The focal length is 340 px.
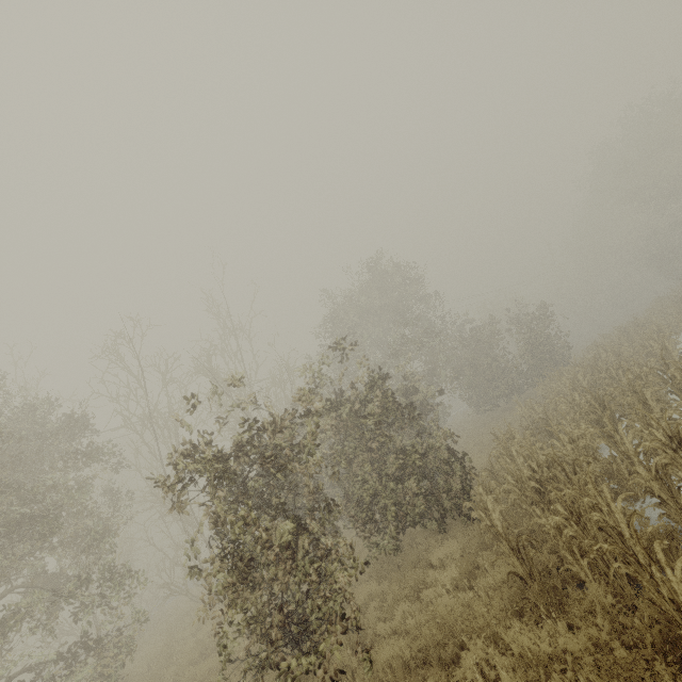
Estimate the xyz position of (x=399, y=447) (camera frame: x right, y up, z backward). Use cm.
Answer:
(170, -310, -996)

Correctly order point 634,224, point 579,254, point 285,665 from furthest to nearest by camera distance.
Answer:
1. point 579,254
2. point 634,224
3. point 285,665

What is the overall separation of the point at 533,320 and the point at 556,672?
79.1 feet

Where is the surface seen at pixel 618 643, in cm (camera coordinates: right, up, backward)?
(325, -354, -400)

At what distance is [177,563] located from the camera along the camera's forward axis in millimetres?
14773

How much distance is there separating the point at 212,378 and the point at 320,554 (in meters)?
10.9

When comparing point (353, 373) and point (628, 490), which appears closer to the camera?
point (628, 490)

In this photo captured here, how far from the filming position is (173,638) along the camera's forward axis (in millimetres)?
13484

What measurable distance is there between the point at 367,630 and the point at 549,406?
11928mm

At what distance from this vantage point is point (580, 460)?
6.42 meters

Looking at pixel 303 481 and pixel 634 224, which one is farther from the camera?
pixel 634 224

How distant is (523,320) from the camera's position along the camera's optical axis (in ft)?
80.9

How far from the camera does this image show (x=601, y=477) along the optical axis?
7.31 m

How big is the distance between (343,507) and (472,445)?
1046 cm

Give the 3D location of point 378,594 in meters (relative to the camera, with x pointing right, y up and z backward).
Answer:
(0.91, -6.11, -8.23)

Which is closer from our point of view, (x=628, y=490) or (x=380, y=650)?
(x=380, y=650)

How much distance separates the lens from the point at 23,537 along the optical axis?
353 inches

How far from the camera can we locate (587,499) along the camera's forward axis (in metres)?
5.08

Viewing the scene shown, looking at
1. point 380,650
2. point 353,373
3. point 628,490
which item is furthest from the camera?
point 353,373

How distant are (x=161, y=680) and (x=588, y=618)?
42.5 ft

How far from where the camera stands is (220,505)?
5043 millimetres

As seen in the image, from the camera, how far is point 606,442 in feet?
24.8
